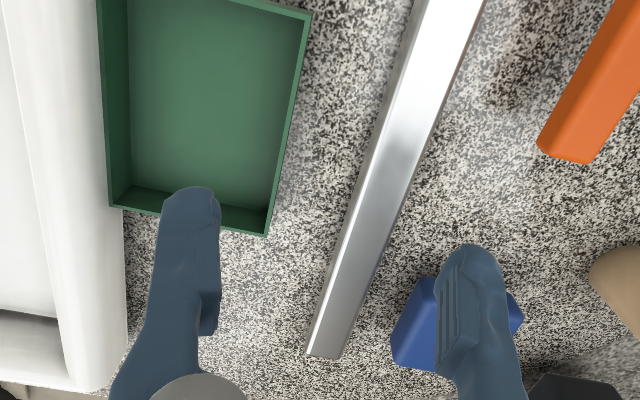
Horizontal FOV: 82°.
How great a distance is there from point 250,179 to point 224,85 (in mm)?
75

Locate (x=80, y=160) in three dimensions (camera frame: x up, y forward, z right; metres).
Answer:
(0.025, 0.234, -0.152)

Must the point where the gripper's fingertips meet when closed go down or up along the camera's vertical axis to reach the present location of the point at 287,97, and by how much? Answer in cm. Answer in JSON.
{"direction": "up", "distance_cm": 8.7}

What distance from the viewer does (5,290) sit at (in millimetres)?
344

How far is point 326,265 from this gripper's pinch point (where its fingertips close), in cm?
22.9

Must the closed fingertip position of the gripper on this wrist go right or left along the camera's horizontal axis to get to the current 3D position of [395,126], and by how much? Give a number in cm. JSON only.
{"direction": "right", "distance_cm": 4.8}

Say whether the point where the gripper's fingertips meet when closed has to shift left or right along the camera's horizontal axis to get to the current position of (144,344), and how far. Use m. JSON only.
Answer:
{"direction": "left", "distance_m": 0.037}

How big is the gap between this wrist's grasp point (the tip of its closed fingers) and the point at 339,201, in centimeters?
19.0

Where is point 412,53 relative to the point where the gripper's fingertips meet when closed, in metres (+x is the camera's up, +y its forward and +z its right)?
(0.105, 0.109, 0.053)

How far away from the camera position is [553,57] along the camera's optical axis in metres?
0.251

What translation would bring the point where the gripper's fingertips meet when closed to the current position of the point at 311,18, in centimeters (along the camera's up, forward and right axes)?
(12.3, 9.9, -1.0)

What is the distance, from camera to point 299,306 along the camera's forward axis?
0.374 meters

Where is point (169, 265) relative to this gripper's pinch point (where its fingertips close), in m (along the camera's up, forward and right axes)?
(-0.002, -0.034, -0.040)

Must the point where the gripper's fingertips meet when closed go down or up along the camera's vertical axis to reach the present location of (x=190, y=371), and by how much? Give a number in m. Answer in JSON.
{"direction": "down", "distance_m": 0.017}

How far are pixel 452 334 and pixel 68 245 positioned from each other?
26.9 cm

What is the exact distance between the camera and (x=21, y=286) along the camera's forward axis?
34.1cm

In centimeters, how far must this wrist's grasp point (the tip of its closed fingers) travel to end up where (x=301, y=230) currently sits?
20.6

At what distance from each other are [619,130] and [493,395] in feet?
0.946

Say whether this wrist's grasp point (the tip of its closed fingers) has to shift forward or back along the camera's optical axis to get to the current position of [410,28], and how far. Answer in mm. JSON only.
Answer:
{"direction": "forward", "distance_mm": 105}

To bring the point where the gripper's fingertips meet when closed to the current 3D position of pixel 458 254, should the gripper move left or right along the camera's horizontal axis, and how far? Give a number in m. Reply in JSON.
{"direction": "right", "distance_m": 0.039}
